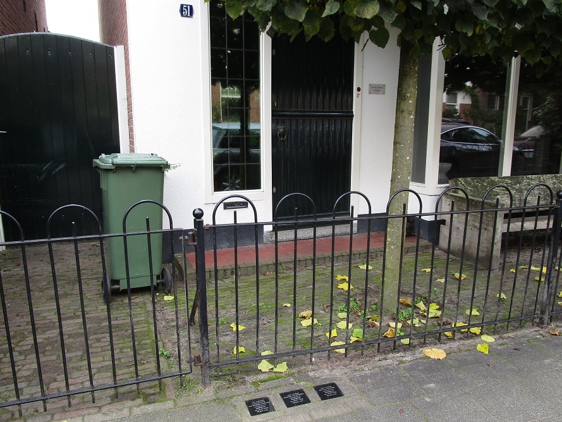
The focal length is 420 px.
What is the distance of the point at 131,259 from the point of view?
4.07m

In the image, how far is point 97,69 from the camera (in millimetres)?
5461

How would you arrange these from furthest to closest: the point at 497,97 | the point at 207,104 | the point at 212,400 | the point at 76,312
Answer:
the point at 497,97
the point at 207,104
the point at 76,312
the point at 212,400

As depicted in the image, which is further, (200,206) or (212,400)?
(200,206)

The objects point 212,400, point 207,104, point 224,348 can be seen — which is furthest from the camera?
point 207,104

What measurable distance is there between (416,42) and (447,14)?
260mm

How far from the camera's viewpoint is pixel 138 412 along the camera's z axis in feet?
8.13

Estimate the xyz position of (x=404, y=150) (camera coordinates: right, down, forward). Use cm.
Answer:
(104, -51, 354)

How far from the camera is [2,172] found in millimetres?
5331

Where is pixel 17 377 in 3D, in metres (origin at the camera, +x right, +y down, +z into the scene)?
(-1.78, 1.12, 2.87)

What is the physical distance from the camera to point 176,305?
9.21 ft

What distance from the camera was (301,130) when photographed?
5556mm

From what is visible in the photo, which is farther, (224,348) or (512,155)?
(512,155)

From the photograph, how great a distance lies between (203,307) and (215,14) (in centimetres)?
367

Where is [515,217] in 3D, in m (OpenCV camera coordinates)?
(3.14, 0.08, 5.62)

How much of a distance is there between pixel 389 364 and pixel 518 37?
8.86 feet

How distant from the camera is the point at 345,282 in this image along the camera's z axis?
4462 millimetres

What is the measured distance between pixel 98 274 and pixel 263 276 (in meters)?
1.88

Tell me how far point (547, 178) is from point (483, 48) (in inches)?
146

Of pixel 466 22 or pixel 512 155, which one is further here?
pixel 512 155

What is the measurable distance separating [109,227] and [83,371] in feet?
4.91

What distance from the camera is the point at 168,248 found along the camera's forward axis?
16.9 feet

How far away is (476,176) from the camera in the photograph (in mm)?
6074
